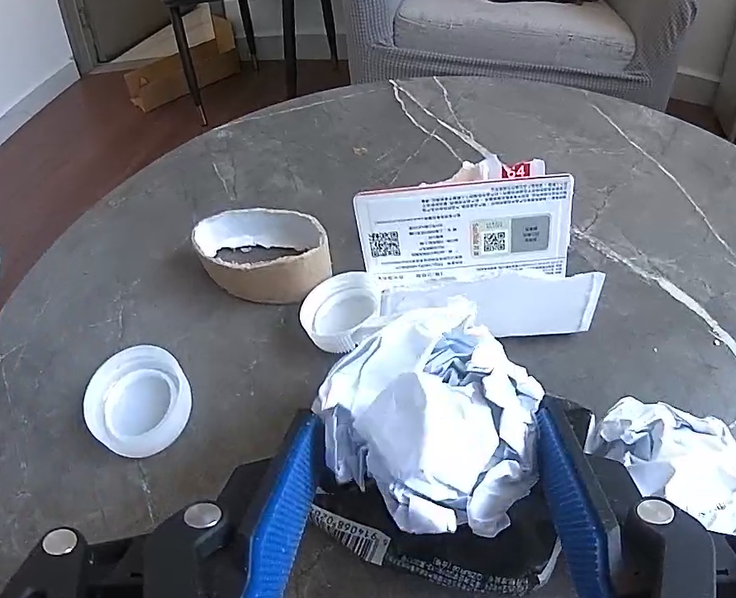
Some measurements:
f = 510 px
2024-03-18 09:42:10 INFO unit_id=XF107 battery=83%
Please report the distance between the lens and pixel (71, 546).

Approximately 0.068 m.

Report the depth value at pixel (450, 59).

Approximately 0.899 m.

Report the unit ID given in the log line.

The unit ID is XF107.

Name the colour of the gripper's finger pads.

Blue

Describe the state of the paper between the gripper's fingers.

It is crumpled into a loose ball.

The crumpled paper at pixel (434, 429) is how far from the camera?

Approximately 0.103 m.

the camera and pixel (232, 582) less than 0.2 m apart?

Yep.

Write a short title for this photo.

Gripper Clearing Tabletop Litter

